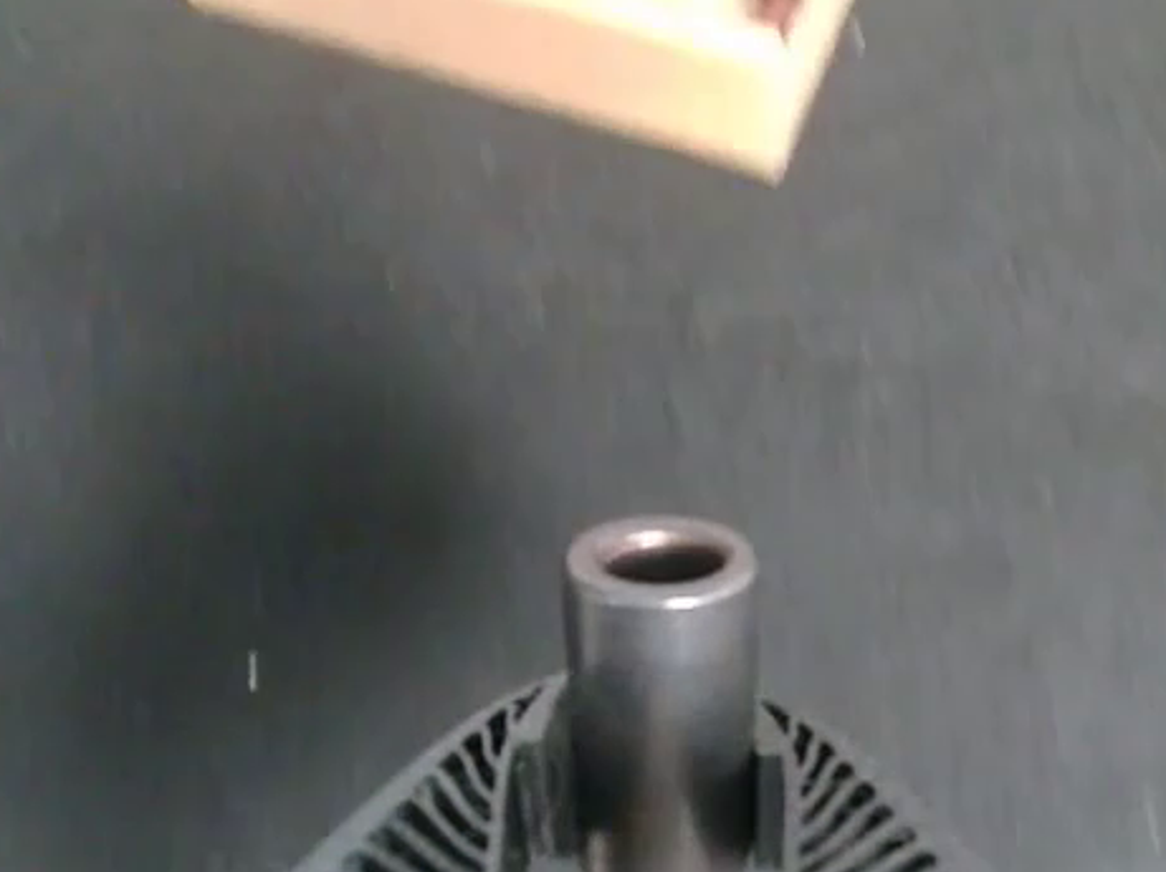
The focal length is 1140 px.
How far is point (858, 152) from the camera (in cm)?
27.7
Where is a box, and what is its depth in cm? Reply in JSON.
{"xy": [643, 84], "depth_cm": 25.6}
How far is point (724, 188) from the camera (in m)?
0.275
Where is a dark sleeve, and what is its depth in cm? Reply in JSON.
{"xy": [661, 691], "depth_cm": 11.4}
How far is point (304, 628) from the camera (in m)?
0.250
